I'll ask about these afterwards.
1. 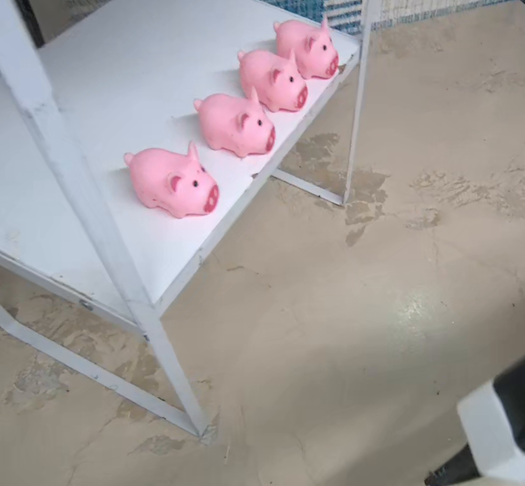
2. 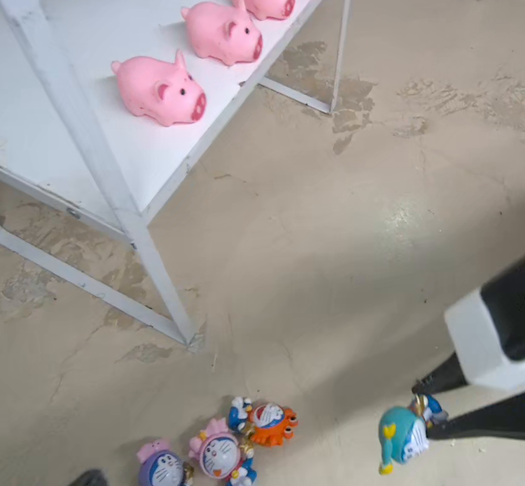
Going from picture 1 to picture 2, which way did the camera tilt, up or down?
down
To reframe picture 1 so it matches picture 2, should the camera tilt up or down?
down
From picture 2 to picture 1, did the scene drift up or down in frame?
down
